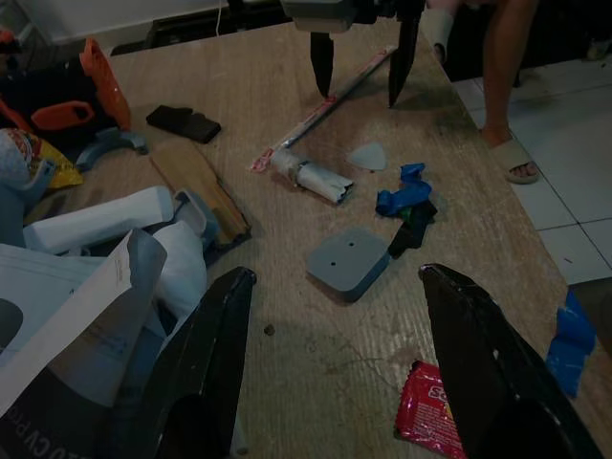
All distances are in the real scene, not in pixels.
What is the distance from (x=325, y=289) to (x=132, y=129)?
268 mm

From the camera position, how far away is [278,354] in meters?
0.225

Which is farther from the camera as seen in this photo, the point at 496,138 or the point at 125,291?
the point at 496,138

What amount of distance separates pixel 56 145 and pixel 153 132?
86mm

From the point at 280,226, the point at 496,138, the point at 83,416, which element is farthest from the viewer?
the point at 496,138

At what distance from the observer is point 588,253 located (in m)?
0.930

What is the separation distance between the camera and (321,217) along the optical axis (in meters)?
0.284

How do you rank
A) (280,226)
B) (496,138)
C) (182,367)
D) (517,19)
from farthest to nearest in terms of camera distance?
(496,138)
(517,19)
(280,226)
(182,367)

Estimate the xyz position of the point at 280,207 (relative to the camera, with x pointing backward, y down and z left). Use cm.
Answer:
(-29.5, -1.5, 2.3)

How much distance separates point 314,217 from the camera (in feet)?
0.934

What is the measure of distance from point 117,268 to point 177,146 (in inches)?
8.57

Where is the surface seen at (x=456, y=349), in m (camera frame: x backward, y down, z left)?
(-0.087, 0.028, -0.033)

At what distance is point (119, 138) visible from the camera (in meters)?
0.359

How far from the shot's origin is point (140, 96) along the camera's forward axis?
1.369 ft

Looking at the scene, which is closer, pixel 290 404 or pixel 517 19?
pixel 290 404

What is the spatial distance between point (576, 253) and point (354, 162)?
87.9cm

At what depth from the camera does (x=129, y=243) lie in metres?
0.167

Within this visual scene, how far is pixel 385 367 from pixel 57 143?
0.345 meters

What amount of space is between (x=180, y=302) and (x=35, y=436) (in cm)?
8.7

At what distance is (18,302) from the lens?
0.209 metres

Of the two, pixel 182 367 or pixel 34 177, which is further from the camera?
pixel 34 177

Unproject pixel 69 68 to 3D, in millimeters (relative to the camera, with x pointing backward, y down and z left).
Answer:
(-318, -133, 203)

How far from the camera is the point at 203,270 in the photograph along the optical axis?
9.40 inches
